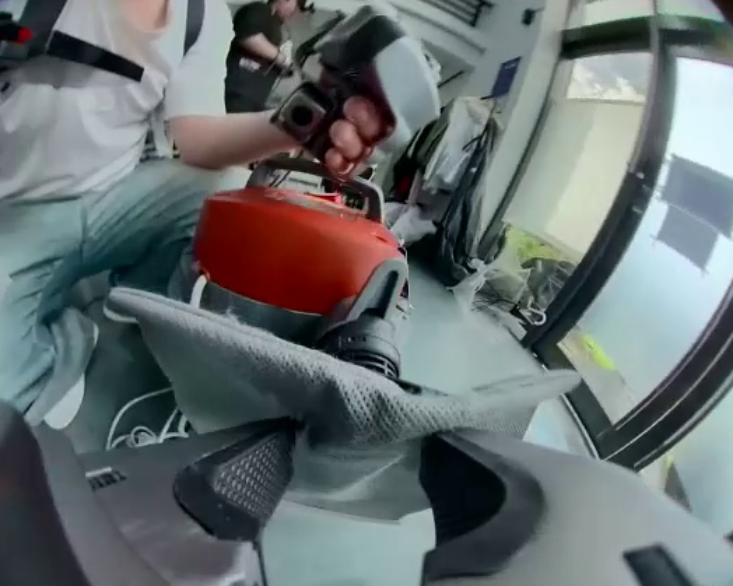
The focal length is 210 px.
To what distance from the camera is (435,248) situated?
1.606 m

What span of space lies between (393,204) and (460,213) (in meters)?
0.615

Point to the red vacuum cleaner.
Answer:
[293,245]

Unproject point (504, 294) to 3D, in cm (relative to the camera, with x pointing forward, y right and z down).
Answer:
(124.5, 88.8, -0.5)

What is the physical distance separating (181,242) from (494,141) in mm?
1873

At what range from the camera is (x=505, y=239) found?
1627 mm

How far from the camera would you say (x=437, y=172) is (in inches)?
56.07

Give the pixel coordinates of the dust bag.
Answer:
[325,379]

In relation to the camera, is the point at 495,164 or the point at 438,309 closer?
the point at 438,309

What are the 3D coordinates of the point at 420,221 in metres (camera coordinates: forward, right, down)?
(1.743, 0.455, -0.606)

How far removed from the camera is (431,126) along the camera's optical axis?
144.2 centimetres

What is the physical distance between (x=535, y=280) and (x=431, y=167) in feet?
3.652

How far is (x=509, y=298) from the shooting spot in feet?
4.095

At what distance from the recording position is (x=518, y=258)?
151.0 cm

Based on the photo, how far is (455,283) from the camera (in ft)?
4.743

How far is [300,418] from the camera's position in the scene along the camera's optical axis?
0.100 metres

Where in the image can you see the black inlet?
(375, 327)

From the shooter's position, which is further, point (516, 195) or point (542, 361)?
point (516, 195)

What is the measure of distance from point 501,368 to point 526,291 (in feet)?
2.570

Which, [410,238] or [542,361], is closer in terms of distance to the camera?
[542,361]
